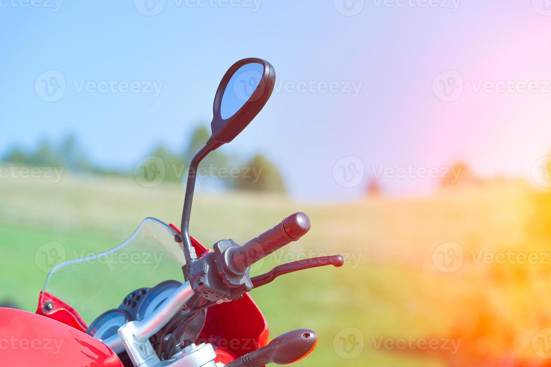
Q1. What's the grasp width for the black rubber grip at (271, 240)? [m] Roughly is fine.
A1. 0.03 metres, roughly.

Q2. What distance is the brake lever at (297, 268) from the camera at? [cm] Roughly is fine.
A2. Estimated at 108 centimetres.

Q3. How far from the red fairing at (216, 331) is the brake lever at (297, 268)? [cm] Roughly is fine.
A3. roughly 32 centimetres

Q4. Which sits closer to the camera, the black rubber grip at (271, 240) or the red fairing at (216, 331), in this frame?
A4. I'd say the black rubber grip.

